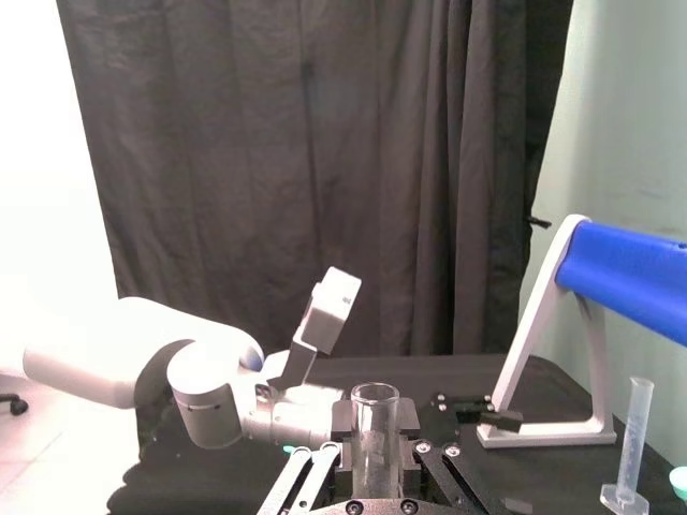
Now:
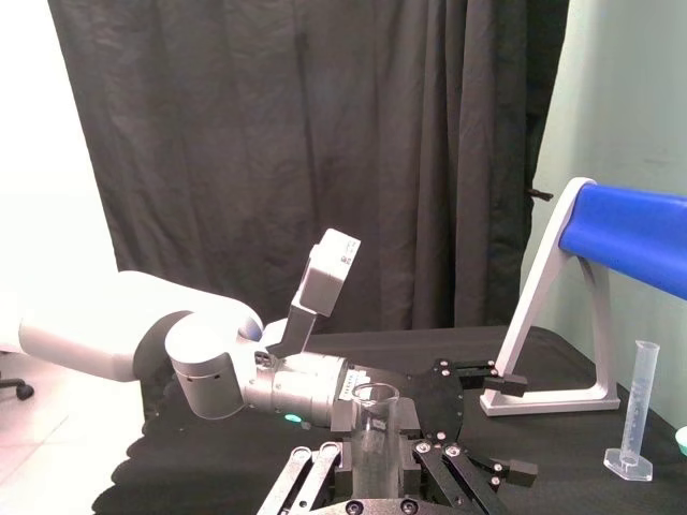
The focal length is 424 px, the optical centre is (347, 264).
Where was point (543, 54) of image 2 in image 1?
[542, 87]
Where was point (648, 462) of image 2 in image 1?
[645, 500]
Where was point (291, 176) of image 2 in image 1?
[293, 198]
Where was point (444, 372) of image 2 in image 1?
[441, 407]
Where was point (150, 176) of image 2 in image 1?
[155, 195]
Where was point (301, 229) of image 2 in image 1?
[302, 251]
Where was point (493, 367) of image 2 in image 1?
[489, 402]
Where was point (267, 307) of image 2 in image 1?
[267, 328]
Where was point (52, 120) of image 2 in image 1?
[60, 138]
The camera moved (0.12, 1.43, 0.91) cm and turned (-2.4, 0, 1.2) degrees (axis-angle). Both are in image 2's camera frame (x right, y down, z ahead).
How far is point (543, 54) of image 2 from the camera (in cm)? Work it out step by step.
In image 1: (542, 87)
Lens distortion: small
Corrected for the turn = (542, 87) rotated by (2.4, 0, -1.2) degrees = (542, 62)
Parallax in y = 62 − 54 = 8 px, too small to triangulate
Depth ≈ 93.2 cm
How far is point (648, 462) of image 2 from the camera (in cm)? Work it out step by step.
In image 1: (645, 500)
Lens distortion: small
Corrected for the turn = (645, 500) rotated by (2.4, 0, -1.2) degrees = (643, 471)
Parallax in y = 471 − 462 = 9 px, too small to triangulate
Depth ≈ 41.7 cm
